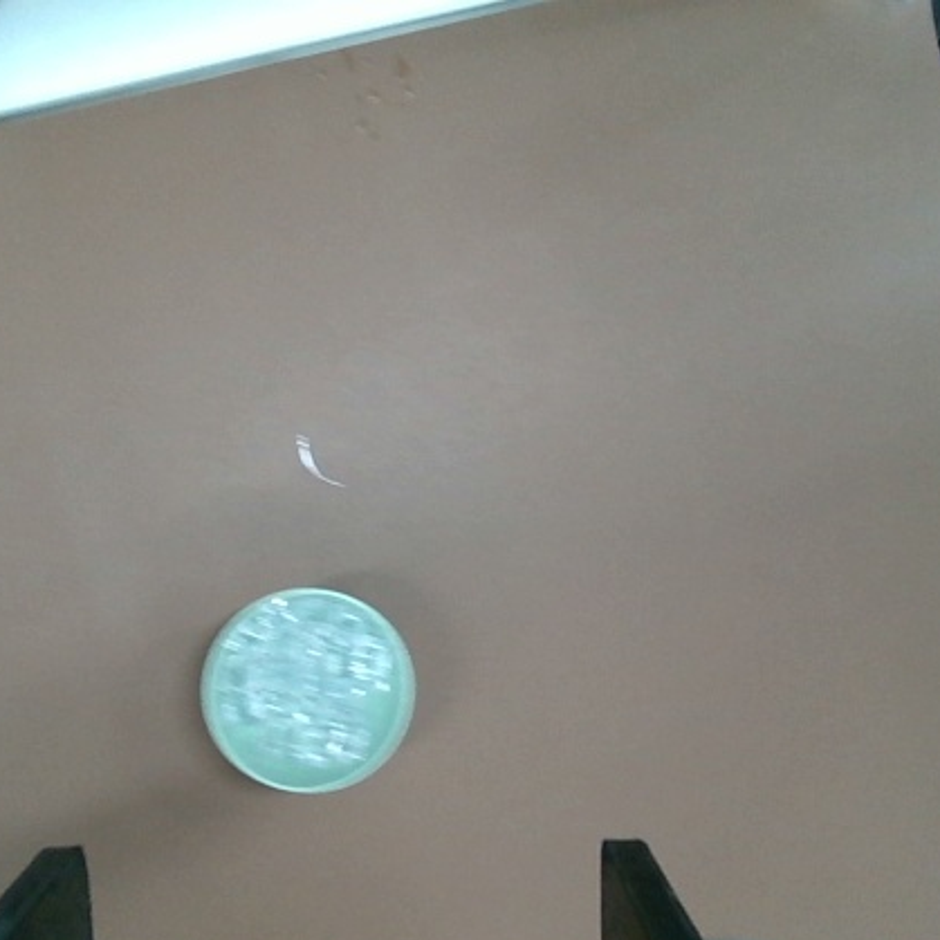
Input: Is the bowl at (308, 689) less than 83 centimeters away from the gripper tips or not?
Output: yep
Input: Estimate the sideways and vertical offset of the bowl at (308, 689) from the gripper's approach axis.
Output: 5.0 centimeters to the left / 9.0 centimeters down
